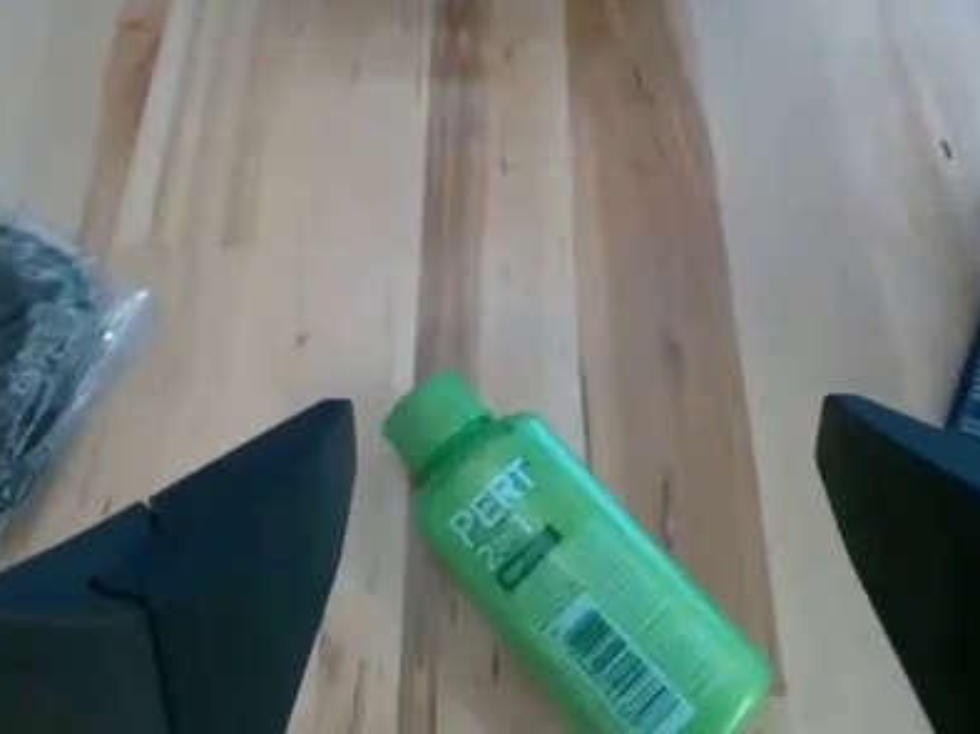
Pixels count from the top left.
Does the loose green bottle lie closer than 10 centimetres to the tips of the claw? (Y/N)
Y
